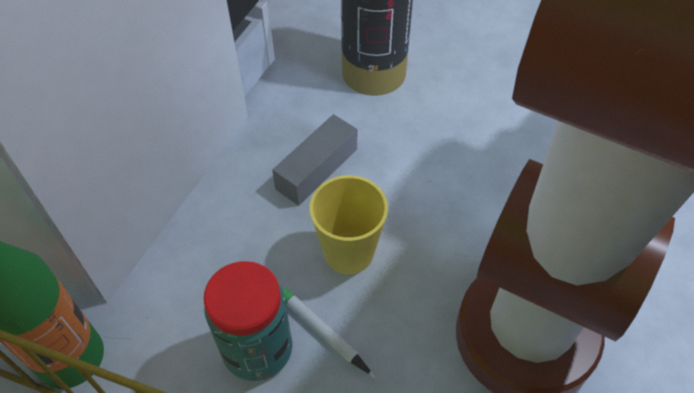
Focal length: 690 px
**Question:** In this image, which is closer: the surface at (556,92) or the jar at pixel (248,320)?
**Answer:** the surface at (556,92)

**Question:** What's the length of the vector from the surface at (556,92) to the marker at pixel (325,332) (mm)?
**Answer:** about 411 mm

**Question:** Guess how far the marker at pixel (325,332) is from the lens. Measure in mm.
**Answer:** about 617 mm

